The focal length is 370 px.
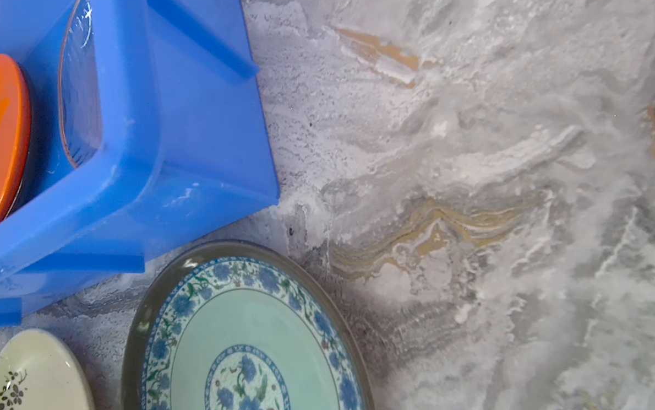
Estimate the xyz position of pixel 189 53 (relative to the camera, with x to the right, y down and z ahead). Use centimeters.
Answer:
(-5.5, -5.5, 14.7)

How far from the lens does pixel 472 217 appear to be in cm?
14.8

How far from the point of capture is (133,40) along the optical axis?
0.10 metres

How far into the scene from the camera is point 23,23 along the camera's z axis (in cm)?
29.8

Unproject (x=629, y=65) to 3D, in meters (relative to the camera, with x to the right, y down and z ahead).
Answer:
(0.099, -0.042, 0.135)

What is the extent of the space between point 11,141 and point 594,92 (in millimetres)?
391

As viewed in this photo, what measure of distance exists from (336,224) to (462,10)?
0.10 m

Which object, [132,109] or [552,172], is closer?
[132,109]

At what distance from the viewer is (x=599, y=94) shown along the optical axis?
0.14 m

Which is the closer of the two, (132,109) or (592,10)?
(132,109)

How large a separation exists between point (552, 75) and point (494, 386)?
0.351 feet

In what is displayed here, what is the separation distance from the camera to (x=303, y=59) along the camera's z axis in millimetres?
195

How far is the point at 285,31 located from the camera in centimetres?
20.3

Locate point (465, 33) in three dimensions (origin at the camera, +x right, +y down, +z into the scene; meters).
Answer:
(0.055, -0.064, 0.161)

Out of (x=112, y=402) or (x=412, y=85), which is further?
(x=112, y=402)

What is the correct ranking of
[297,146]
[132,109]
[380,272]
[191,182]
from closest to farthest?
[132,109]
[191,182]
[380,272]
[297,146]

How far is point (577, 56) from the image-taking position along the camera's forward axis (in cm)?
14.2

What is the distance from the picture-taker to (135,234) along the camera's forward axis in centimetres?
16.5

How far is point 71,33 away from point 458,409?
31.8cm

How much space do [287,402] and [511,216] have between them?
0.399 ft

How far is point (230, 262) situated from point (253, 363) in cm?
4.9

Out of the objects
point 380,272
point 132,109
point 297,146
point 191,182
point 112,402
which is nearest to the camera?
point 132,109

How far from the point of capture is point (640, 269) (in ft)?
0.41
